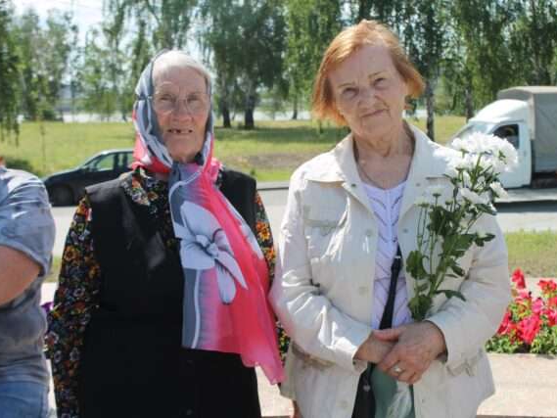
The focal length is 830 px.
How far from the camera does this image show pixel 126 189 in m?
3.04

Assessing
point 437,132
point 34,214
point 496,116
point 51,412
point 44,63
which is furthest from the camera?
point 44,63

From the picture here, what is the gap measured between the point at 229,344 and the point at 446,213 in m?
0.89

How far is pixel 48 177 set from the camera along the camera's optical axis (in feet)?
70.5

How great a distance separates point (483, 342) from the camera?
283 cm

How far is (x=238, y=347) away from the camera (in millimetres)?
2965

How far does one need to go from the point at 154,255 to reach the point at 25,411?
0.67m

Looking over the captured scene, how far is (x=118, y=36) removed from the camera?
114 feet

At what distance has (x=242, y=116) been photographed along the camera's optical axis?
59.6 meters

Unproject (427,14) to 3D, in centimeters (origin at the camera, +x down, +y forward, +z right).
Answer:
(-548, 2333, 418)

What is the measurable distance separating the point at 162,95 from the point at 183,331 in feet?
2.79

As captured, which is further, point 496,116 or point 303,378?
point 496,116

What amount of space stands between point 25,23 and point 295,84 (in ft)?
154

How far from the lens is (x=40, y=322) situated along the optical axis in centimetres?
282

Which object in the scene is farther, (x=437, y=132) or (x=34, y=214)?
(x=437, y=132)

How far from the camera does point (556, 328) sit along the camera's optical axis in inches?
210

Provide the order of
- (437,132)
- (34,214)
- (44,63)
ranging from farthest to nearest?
1. (44,63)
2. (437,132)
3. (34,214)

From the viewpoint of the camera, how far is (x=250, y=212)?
10.6 ft

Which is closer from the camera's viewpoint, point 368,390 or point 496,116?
point 368,390

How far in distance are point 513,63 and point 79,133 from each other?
24.8 metres

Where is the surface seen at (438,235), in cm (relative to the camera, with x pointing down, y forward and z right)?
(9, 275, 53)

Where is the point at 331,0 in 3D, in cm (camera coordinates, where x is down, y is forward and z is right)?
(-583, 2323, 148)

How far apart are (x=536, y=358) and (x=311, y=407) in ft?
8.73
